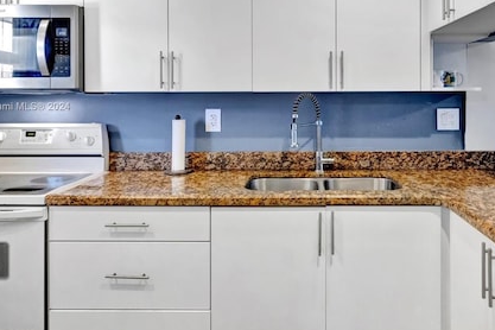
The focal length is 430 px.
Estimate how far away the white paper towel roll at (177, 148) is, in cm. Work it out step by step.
Endpoints: (178, 114), (178, 173)
Actual span ≈ 30.8 cm
Span in pixels = 173 - 114 = 59 px
Distance from the camera = focal length · actual span / span in pixels = 430 · 30.8 / 59 = 224.5 cm
